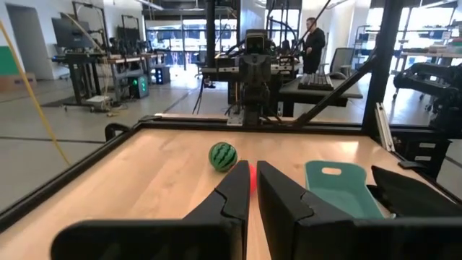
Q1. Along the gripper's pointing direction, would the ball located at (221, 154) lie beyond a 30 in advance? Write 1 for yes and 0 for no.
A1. 0

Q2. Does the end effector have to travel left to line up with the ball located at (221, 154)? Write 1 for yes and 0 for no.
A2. 1

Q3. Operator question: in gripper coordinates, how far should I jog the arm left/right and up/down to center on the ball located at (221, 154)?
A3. 1.4 in left, 6.2 in down

